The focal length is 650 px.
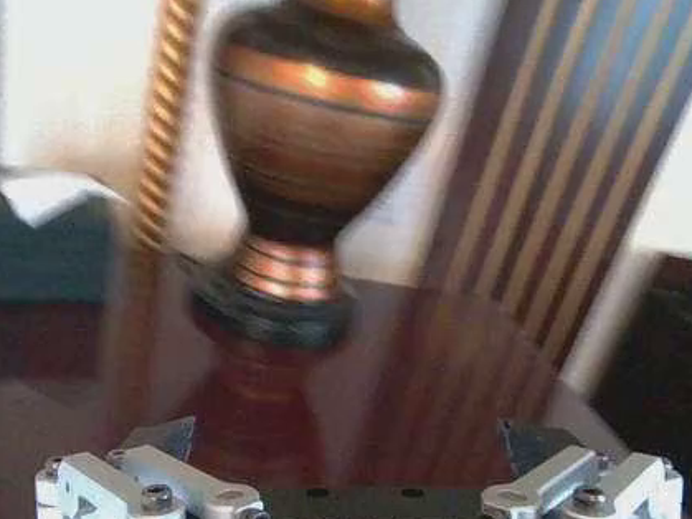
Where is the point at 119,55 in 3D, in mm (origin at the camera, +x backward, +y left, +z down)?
(-713, 251, -226)

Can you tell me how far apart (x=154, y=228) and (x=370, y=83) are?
15.68 inches

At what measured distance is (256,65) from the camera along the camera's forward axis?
47.8 cm

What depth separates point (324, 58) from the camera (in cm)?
47.4

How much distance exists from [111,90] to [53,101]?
0.215ft

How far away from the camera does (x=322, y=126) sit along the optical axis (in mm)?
486

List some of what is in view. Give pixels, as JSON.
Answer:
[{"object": "glossy dark wooden worktop", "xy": [12, 425]}]

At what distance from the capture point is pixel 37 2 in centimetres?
67.4

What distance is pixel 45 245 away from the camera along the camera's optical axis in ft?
1.800

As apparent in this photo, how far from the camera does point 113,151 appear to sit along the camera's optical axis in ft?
2.464

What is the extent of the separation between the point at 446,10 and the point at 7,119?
51.9 cm

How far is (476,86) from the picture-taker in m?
0.817

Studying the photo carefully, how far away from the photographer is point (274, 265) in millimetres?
608

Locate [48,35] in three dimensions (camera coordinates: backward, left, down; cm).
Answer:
(-69.0, 32.1, -24.2)
